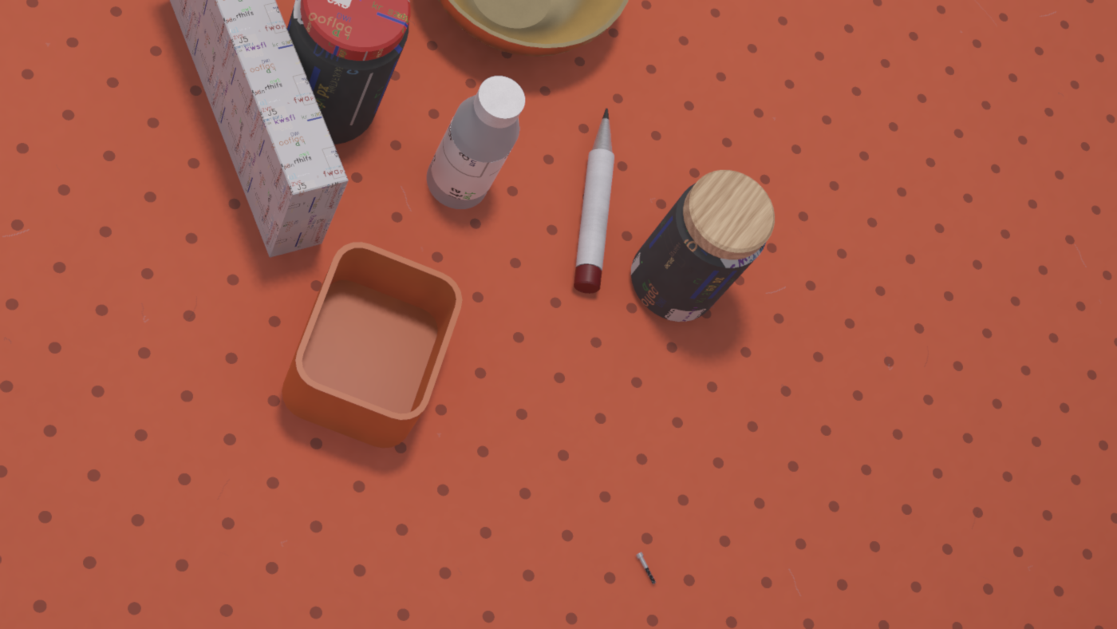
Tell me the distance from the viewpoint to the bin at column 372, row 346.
The bin at column 372, row 346 sits about 124 cm away.
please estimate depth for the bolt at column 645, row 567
I'd estimate 123 cm.
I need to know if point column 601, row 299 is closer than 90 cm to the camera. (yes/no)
no
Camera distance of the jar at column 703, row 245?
Roughly 121 cm.
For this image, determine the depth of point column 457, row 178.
Depth: 126 cm.
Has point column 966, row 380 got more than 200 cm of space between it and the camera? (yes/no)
no
